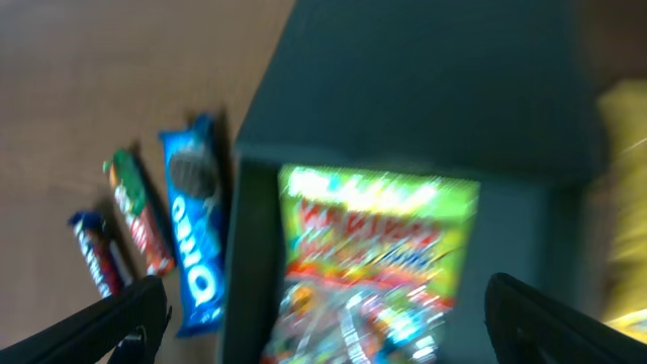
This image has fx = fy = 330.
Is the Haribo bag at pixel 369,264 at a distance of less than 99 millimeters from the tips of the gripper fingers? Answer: No
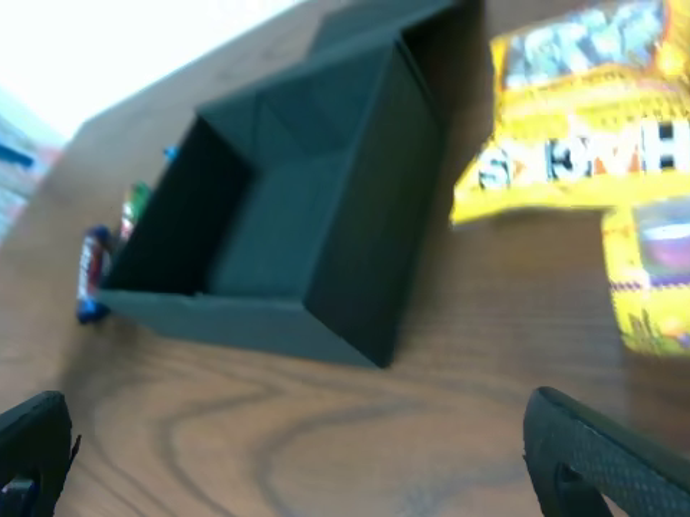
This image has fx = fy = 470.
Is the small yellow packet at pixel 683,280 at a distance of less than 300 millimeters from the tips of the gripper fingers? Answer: Yes
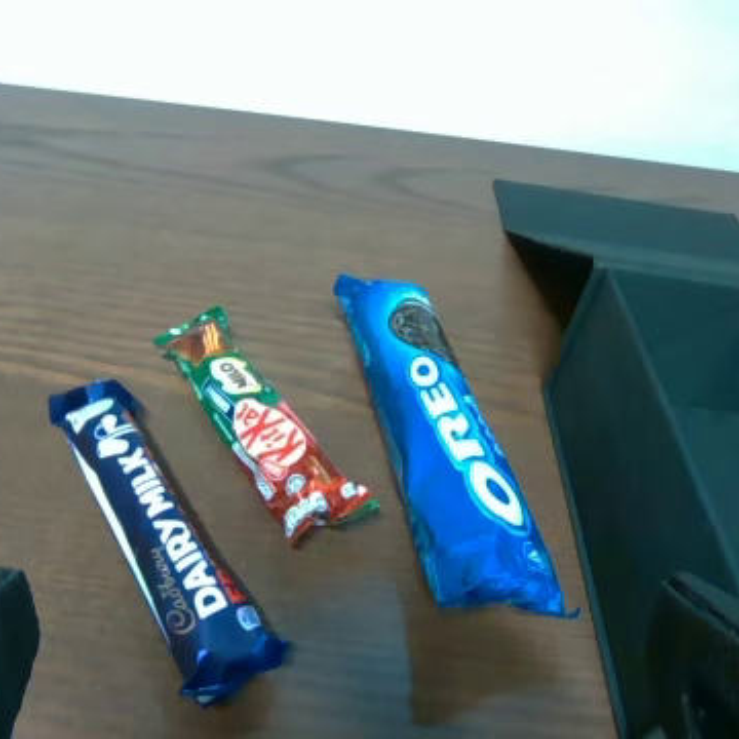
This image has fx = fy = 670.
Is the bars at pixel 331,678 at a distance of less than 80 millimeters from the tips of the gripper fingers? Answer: No
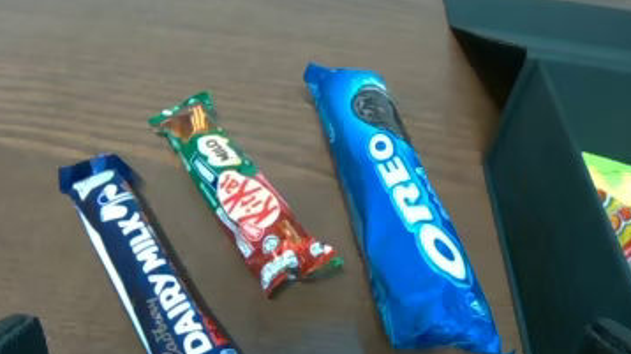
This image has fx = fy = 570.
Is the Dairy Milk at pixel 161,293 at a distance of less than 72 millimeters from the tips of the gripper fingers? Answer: No
